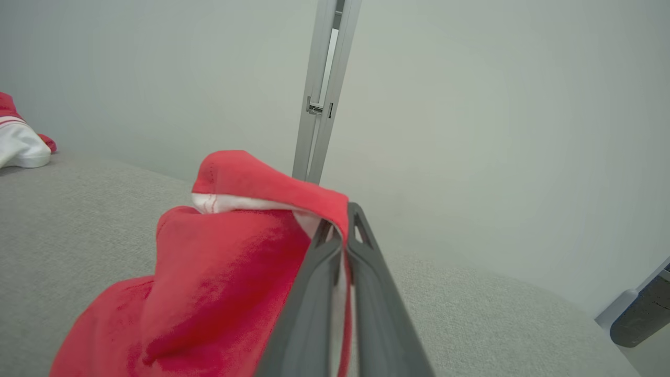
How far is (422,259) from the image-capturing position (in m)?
0.39

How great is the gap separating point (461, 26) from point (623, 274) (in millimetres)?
791

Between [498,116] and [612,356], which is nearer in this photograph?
[612,356]

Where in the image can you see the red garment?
(220, 272)

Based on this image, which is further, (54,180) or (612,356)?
(54,180)

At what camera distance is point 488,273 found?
0.41 meters

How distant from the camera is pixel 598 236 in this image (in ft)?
2.06

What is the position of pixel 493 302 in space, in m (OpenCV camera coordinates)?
(0.211, 0.152, 0.339)

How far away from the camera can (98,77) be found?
2.117 feet

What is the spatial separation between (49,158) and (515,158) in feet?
2.88

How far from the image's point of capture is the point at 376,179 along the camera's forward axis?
65.2 cm

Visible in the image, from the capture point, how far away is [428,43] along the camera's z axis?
511 millimetres

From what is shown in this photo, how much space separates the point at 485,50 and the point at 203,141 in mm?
687

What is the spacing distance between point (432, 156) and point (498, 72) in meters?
0.21

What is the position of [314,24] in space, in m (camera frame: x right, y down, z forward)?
(-0.041, -0.337, 0.527)

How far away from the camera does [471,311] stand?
313 mm

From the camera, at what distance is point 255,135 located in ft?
2.13
